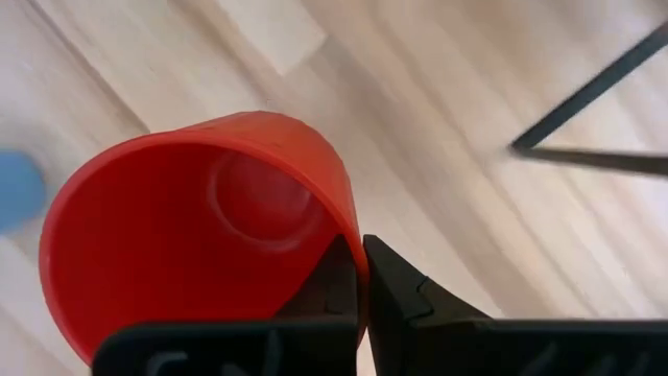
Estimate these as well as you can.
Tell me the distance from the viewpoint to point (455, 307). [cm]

6.3 cm

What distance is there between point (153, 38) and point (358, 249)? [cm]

22.4 cm

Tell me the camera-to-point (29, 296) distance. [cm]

25.9 cm

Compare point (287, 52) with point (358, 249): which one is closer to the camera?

Point (358, 249)

